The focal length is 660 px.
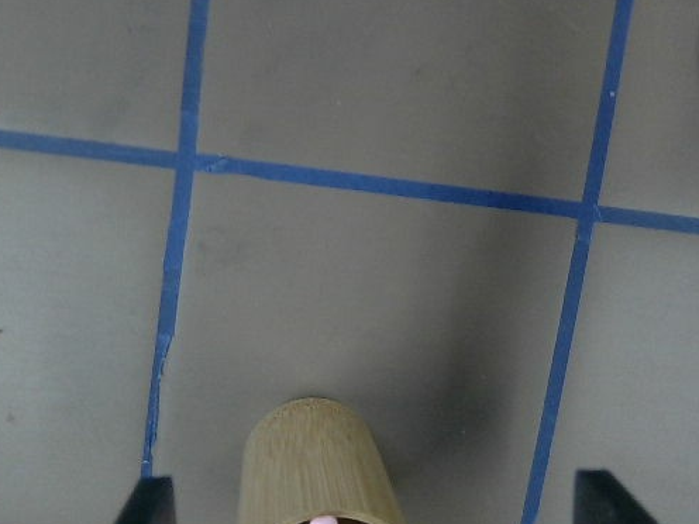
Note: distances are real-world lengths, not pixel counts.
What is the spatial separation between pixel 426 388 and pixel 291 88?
0.191 metres

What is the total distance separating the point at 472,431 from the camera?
0.402 m

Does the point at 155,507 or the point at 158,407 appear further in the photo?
the point at 158,407

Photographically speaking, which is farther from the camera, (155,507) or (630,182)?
(630,182)

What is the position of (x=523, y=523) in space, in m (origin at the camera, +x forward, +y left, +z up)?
(0.416, -0.108, -0.163)

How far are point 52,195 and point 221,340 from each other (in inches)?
4.85

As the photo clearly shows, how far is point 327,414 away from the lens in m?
0.366

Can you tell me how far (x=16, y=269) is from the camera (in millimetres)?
356

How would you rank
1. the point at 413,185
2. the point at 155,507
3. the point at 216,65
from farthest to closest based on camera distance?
the point at 413,185, the point at 216,65, the point at 155,507

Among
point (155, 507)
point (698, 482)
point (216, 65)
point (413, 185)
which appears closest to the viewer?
point (155, 507)

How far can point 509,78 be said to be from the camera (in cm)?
37.1

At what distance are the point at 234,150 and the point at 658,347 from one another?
0.280 meters

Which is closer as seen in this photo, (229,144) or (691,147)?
(229,144)

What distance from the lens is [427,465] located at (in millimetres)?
403

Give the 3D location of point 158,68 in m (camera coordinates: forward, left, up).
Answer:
(0.348, 0.103, 0.105)

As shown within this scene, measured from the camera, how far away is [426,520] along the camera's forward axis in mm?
408

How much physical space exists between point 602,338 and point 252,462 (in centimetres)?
21.9

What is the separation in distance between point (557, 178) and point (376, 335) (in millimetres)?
139

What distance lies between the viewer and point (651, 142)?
15.21 inches

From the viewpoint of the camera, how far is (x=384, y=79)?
14.29 inches

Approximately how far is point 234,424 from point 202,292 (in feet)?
0.267

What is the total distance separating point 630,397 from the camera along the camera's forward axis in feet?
1.347

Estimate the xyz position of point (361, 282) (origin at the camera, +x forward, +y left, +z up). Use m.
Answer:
(0.380, -0.007, -0.012)
